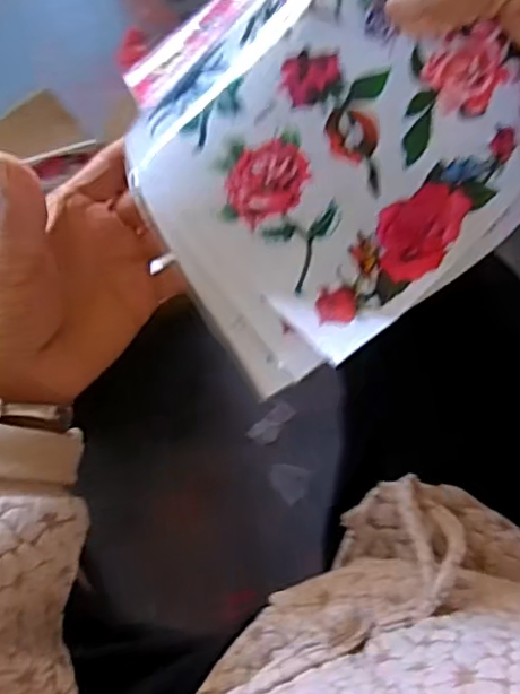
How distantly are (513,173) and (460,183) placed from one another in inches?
1.04

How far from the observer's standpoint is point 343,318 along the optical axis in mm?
283

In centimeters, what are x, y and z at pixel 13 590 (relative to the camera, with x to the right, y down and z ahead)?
(-9.4, 9.3, 28.3)

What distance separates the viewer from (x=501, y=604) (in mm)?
304

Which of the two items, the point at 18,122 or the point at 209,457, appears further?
the point at 209,457

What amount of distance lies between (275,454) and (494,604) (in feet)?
1.928

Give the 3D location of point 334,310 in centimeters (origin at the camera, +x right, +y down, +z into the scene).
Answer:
(3.1, -1.6, 28.4)

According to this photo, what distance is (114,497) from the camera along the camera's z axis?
825 mm

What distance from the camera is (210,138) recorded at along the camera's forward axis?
11.47 inches

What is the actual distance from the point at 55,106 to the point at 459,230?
2.145ft

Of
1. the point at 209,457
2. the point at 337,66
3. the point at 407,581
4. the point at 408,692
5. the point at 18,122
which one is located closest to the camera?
the point at 408,692

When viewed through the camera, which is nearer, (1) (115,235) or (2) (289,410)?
(1) (115,235)

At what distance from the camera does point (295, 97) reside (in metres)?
0.276

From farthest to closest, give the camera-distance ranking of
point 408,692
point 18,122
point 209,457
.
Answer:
point 209,457 > point 18,122 > point 408,692

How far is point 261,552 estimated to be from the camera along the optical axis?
866mm

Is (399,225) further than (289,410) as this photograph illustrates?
No

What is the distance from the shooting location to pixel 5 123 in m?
0.787

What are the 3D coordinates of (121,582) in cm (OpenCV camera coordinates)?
(-15.2, 25.9, 81.0)

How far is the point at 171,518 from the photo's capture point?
849 mm

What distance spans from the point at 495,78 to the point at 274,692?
25.3 cm

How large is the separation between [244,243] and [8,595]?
0.537 ft

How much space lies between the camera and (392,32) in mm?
271

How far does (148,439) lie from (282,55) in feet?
2.087
